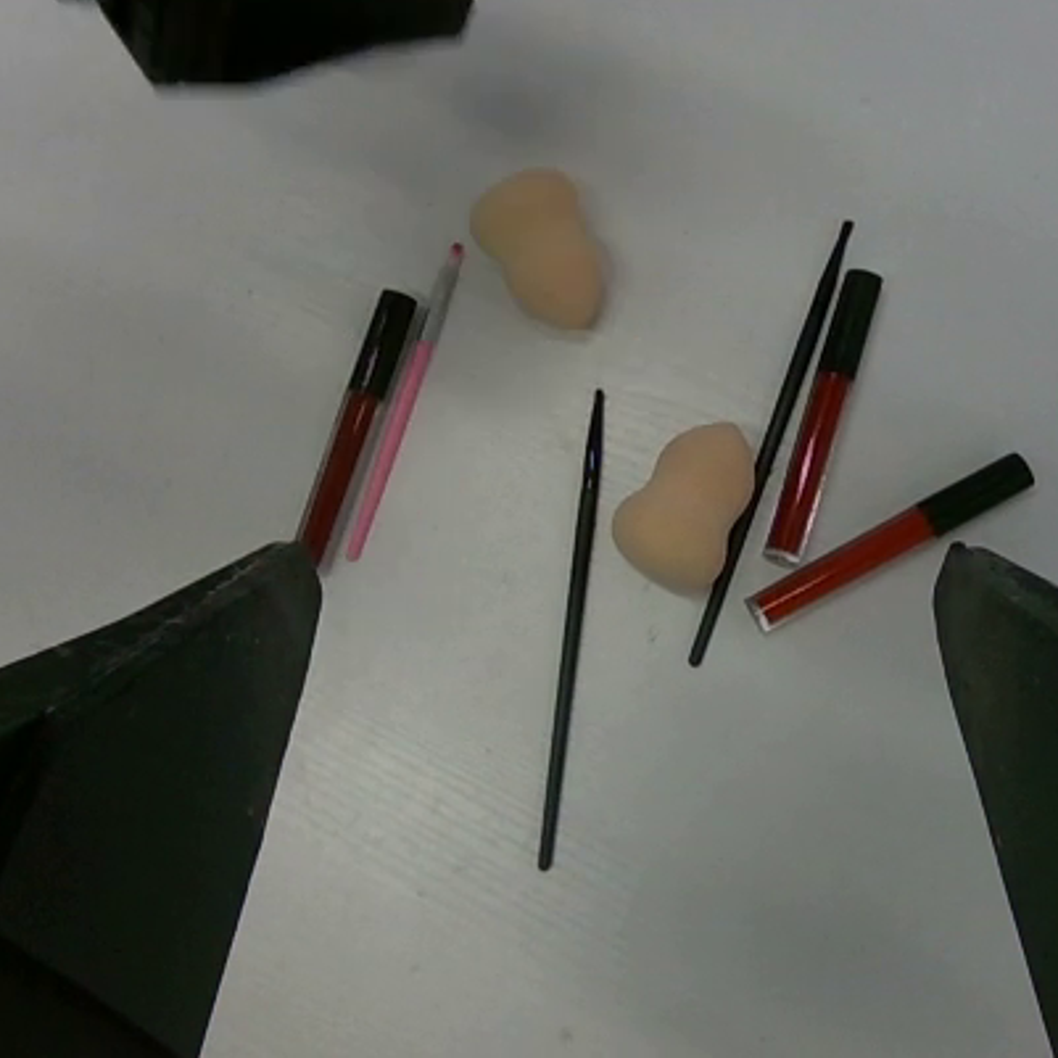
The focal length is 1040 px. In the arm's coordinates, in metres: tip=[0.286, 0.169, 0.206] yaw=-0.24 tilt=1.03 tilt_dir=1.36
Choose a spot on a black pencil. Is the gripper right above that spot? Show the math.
Black pencil: at (835, 259)
Where the gripper would land: (665, 588)
Error right in the image ≈ 0.060 m
Error up in the image ≈ 0.112 m
Image right, in the arm's axes = (cos(yaw), sin(yaw)) = (cos(-0.24), sin(-0.24)) = (0.971, -0.238)
Image up, in the arm's axes = (-sin(yaw), cos(yaw)) = (0.238, 0.971)
Move = error right × image right + error up × image up = 0.060 × (0.971, -0.238) + 0.112 × (0.238, 0.971) = (0.085, 0.094) m
Goal = tip + move = (0.286, 0.169) + (0.085, 0.094) = (0.371, 0.263) m
Distance to move = √(0.085² + 0.094²) = 0.127 m
Lined up (within 0.02 m)? 0.127 ≥ 0.02, so no
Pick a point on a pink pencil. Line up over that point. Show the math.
Pink pencil: at (407, 391)
Where the gripper would land: (665, 588)
Error right in the image ≈ -0.090 m
Error up in the image ≈ 0.069 m
Image right, in the arm's axes = (cos(yaw), sin(yaw)) = (cos(-0.24), sin(-0.24)) = (0.971, -0.238)
Image up, in the arm's axes = (-sin(yaw), cos(yaw)) = (0.238, 0.971)
Move = error right × image right + error up × image up = -0.090 × (0.971, -0.238) + 0.069 × (0.238, 0.971) = (-0.071, 0.088) m
Goal = tip + move = (0.286, 0.169) + (-0.071, 0.088) = (0.215, 0.257) m
Distance to move = √((-0.071)² + 0.088²) = 0.113 m
Lined up to begin with (within 0.02 m)? 0.113 ≥ 0.02, so no
